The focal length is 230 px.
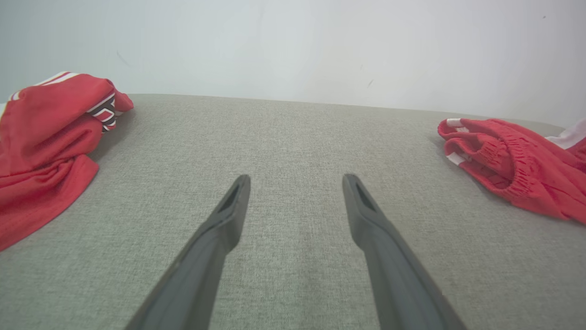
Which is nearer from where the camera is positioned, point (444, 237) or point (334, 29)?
point (444, 237)

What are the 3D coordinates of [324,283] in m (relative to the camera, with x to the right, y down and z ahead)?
(0.022, 0.083, 0.154)

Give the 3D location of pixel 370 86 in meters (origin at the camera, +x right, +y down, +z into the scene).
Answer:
(0.199, -0.204, 0.587)

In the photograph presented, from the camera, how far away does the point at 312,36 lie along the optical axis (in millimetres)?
518

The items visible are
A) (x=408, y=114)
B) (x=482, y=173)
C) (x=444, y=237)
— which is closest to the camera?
(x=444, y=237)

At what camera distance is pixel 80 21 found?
0.474 metres

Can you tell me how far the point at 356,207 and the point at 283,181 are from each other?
0.461 feet

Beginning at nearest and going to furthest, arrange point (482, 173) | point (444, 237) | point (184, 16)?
point (444, 237) → point (482, 173) → point (184, 16)

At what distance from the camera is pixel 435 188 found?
0.233m

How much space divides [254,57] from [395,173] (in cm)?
44.1

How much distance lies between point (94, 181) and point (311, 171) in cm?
21.4

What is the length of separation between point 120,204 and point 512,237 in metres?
0.355

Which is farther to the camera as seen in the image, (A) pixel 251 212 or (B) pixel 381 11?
(B) pixel 381 11

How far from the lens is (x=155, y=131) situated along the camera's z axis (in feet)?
0.947

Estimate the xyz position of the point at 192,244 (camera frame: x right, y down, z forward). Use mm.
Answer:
(-32, 26, 71)

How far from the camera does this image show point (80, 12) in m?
0.465

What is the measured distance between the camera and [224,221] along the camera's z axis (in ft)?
0.264

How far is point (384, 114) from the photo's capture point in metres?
0.387

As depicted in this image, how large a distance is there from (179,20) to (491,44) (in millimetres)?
738

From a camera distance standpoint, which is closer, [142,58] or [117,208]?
[117,208]

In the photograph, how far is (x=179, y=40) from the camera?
0.510 m

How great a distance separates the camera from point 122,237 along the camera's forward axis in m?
0.169

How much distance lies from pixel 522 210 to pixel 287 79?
50.3cm
